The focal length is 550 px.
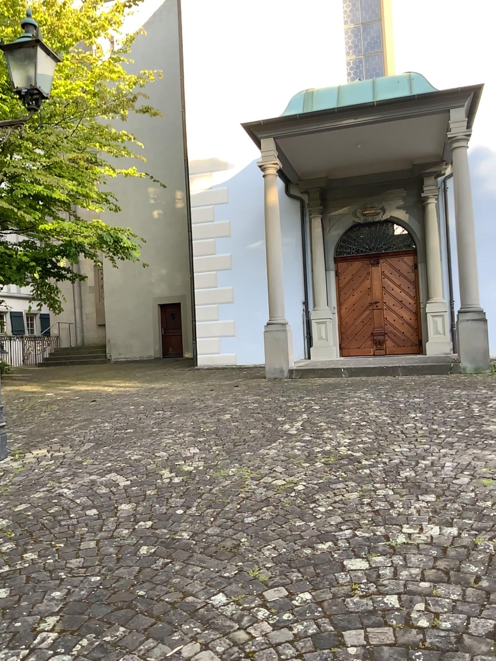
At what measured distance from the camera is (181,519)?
10.4 ft

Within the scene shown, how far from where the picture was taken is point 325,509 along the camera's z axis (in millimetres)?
3145

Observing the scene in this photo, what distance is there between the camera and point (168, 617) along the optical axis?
7.18 ft

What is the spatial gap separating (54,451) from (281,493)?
8.16ft

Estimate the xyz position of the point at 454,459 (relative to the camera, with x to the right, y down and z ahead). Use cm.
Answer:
(142, 93, 376)

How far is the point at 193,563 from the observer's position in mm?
2621

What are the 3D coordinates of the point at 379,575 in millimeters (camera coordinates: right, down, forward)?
(567, 1079, 2350)

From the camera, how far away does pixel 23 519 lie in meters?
3.32

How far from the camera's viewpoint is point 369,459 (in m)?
3.96

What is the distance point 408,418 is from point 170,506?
2.50m

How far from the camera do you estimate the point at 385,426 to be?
15.7ft

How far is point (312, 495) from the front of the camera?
3371mm

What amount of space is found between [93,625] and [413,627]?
1225 millimetres

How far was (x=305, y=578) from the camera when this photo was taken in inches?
93.9

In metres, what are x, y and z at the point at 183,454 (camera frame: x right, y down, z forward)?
(-0.53, 1.09, 4.55)
